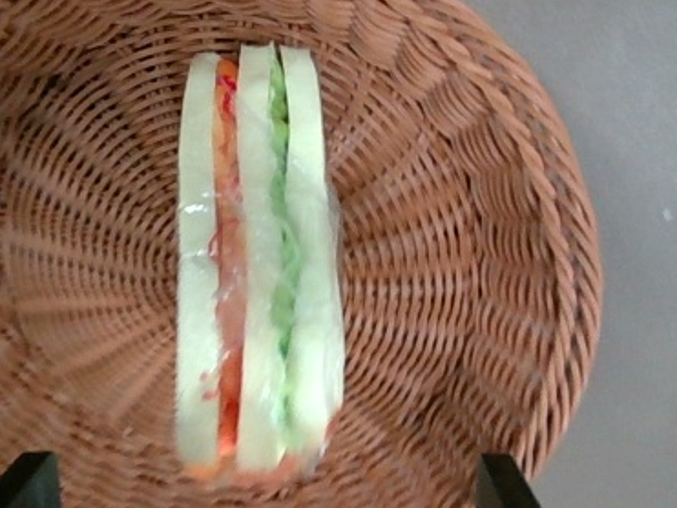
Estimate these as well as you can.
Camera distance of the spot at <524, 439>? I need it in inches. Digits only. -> 11.0
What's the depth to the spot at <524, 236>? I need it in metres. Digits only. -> 0.270
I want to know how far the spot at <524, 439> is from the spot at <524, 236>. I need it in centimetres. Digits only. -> 7.9
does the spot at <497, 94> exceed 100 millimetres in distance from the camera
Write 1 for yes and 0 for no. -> 1
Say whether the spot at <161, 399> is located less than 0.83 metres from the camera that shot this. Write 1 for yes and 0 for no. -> 1
